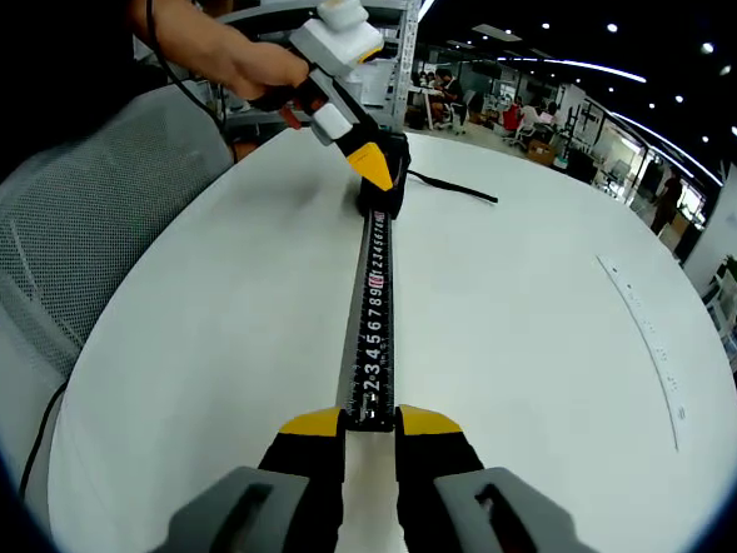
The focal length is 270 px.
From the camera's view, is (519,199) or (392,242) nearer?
(392,242)

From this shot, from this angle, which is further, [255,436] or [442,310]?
[442,310]

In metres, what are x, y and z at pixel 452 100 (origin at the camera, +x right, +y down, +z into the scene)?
(1.406, -3.013, 3.626)

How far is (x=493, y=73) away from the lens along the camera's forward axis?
389.3 cm

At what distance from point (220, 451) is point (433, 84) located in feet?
16.233

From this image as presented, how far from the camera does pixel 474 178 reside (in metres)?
0.397

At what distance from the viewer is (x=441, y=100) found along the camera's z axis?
3623mm

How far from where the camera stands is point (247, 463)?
102mm

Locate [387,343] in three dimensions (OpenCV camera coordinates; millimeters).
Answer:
(11, 39, 149)

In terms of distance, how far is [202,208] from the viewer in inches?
10.77

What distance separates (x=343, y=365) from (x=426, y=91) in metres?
4.668

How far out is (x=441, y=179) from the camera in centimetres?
37.2

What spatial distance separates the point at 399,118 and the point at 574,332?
1.047 metres

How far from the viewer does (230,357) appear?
0.481ft

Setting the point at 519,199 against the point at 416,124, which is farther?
the point at 416,124

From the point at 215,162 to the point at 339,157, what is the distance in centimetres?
21.3

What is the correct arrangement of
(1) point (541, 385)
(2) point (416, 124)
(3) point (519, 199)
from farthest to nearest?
(2) point (416, 124) > (3) point (519, 199) > (1) point (541, 385)

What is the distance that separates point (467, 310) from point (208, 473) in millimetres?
206

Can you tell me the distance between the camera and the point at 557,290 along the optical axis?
21.6 cm

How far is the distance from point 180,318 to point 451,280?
0.219m

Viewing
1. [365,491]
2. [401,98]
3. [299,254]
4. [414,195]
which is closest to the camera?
[365,491]

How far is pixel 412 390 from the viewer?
5.65 inches

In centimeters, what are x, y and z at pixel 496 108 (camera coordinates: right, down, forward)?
(265.2, -356.7, 426.4)
